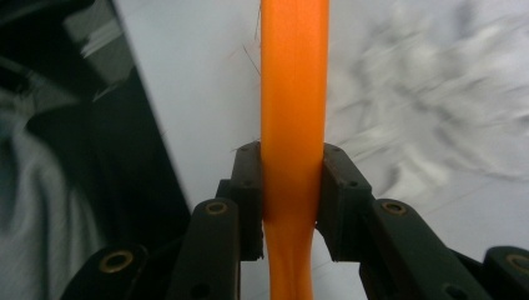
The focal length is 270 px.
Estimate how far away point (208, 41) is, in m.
0.253
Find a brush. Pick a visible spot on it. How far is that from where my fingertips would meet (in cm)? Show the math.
Where the fingertips would meet: at (285, 165), depth: about 11.2 cm
Brush: at (293, 94), depth: about 8.5 cm
Forward = object depth - fingertip depth = 8.5 - 11.2 = -2.7 cm
Right of the fingertips: about 0.0 cm
Down from the fingertips: about -2.4 cm
Straight-line distance = sqrt(forward^2 + right^2 + down^2) = sqrt((-2.7)^2 + 0.0^2 + (-2.4)^2) = 3.6 cm
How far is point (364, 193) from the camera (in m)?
0.075
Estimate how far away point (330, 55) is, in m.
0.220
